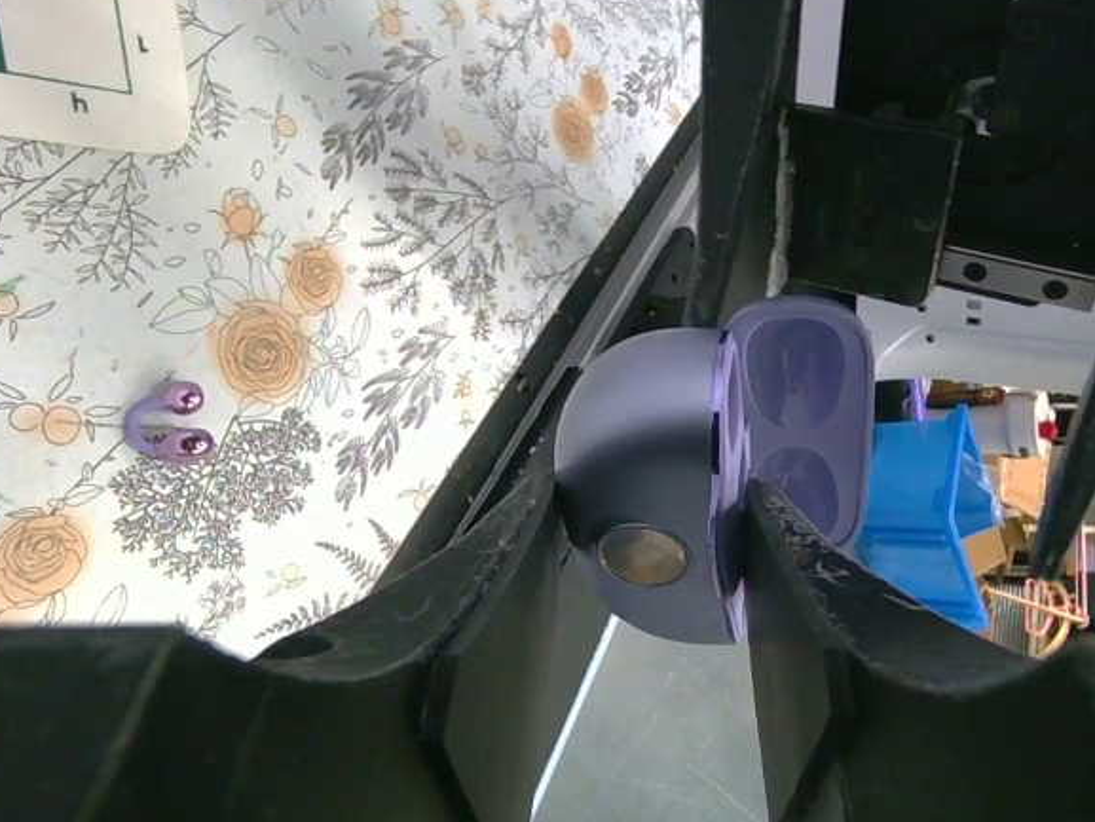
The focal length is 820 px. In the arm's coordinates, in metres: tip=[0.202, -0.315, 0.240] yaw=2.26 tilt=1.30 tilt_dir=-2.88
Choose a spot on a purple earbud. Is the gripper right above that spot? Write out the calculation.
Purple earbud: pixel (179, 445)
Spot straight below the gripper: (80, 517)
Gap right in the image ≈ 0.023 m
Gap up in the image ≈ 0.026 m
Image right, in the arm's axes = (cos(yaw), sin(yaw)) = (cos(2.26), sin(2.26)) = (-0.636, 0.772)
Image up, in the arm's axes = (-sin(yaw), cos(yaw)) = (-0.772, -0.636)
Move = gap right · image right + gap up · image up = 0.023 · (-0.636, 0.772) + 0.026 · (-0.772, -0.636) = (-0.035, 0.001) m
Target = tip + move = (0.202, -0.315) + (-0.035, 0.001) = (0.167, -0.314) m
Length of the move = √((-0.035)² + 0.001²) = 0.035 m
Lined up (within 0.02 m)? 0.035 ≥ 0.02, so no
